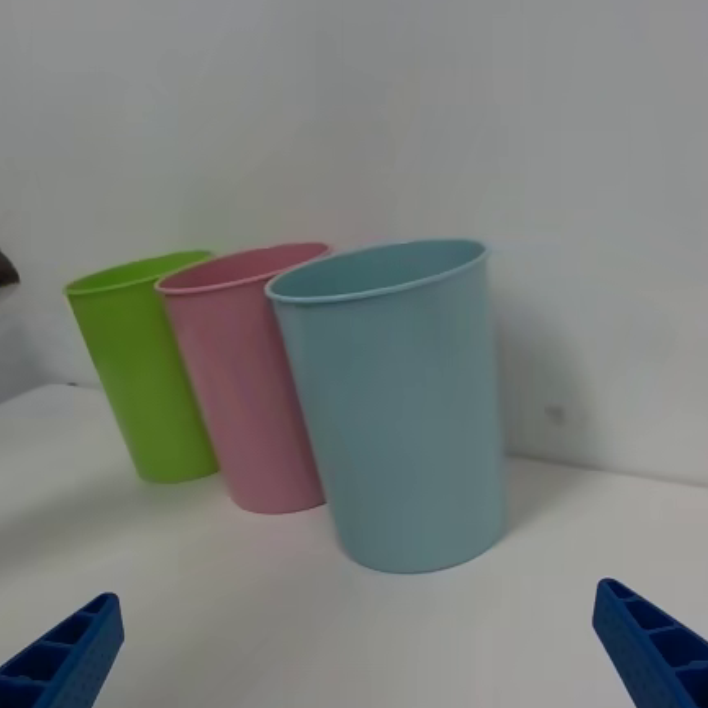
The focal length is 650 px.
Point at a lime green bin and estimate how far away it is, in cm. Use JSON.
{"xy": [131, 340], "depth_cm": 64.5}
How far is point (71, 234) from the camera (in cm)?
91.2
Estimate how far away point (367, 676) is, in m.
0.412
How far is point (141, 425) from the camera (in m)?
0.687
